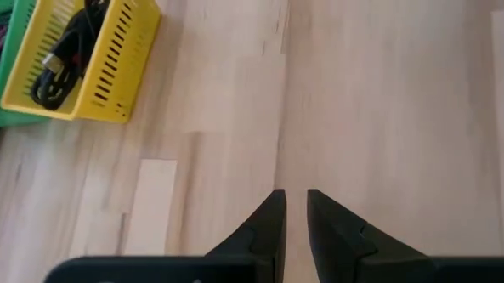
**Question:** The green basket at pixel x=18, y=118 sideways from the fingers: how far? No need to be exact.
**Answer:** 29cm to the left

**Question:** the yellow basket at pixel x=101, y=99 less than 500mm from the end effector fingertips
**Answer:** Yes

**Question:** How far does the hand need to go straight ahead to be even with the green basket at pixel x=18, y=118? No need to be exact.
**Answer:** 20cm

